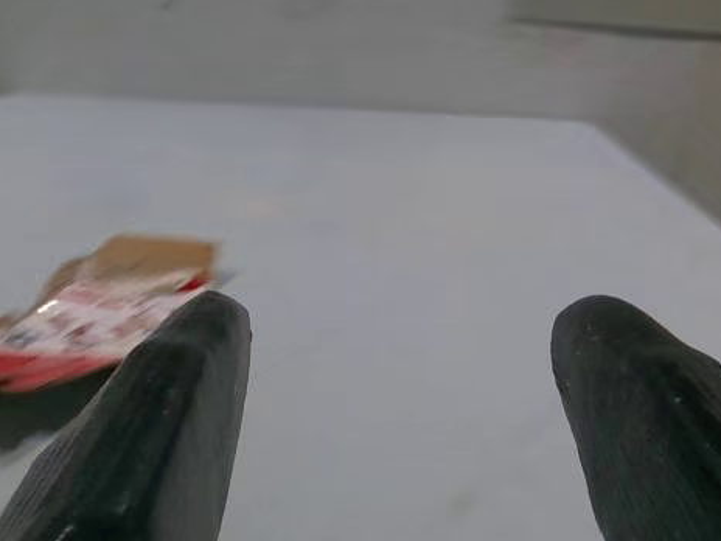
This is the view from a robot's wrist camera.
1. Is the surface at (698, 159) located more distant from the camera compared to the surface at (686, 501)?
Yes
2. closer to camera: the surface at (636, 327) or the surface at (330, 38)? Reply in plain English.
Looking at the surface at (636, 327) and the surface at (330, 38), the camera sits closer to the surface at (636, 327).
3. So how far away from us is the surface at (673, 459) in this picture? Reply in plain English.
In camera coordinates, the surface at (673, 459) has a depth of 67 mm.
4. Compute the depth difference, the surface at (232, 13) minus the surface at (331, 321). Reply in plain English.
Behind the surface at (331, 321), at a greater camera distance, sits the surface at (232, 13), by 500 mm.
5. Based on this photo, what's the distance between the surface at (686, 501) and the surface at (698, 159)? Reply in plain English.
The segment joining the surface at (686, 501) and the surface at (698, 159) has a length of 980 mm.
